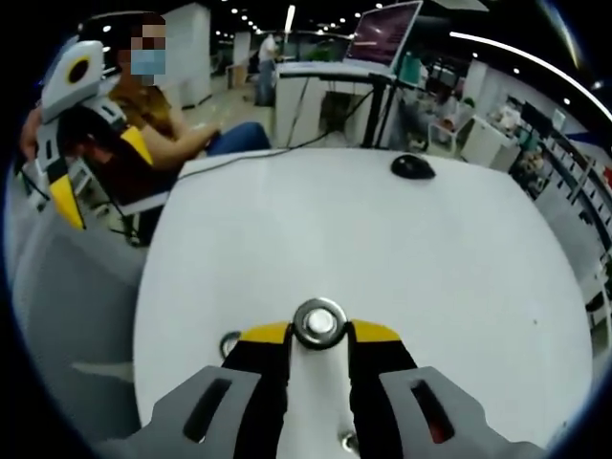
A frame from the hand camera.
In camera coordinates, the gripped washer at (317, 322) has a depth of thirteen centimetres.
The scene depth at the point at (195, 207) is twenty-seven centimetres.
Taking depth into account, the point at (217, 264) and the point at (265, 228) are eight centimetres apart.
In camera coordinates, the point at (265, 228) has a depth of twenty-six centimetres.
Between the point at (412, 278) and the gripped washer at (317, 322), the distance is fifteen centimetres.
Out of the point at (305, 261) and the point at (318, 105), closest to the camera is the point at (305, 261).
The camera is separated from the point at (217, 264) by twenty-two centimetres.
The nearer to the camera, of the point at (195, 151) and the point at (412, 278), is the point at (412, 278).
